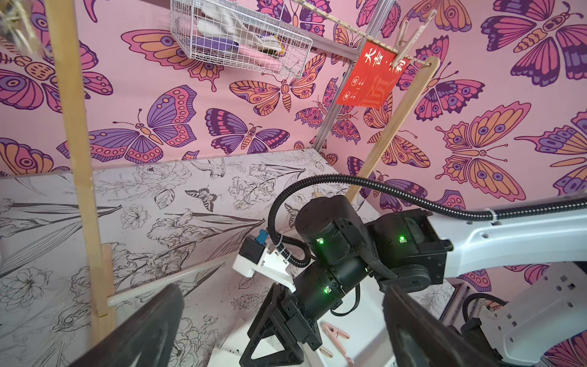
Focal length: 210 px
In gripper-forward terms, how far away is the thin white dowel at (125, 294) from the tips? Use inches.
Something like 6.4 in.

Sideways move to line up with the thin white dowel at (125, 294), please. Use inches.
10.3 in left.

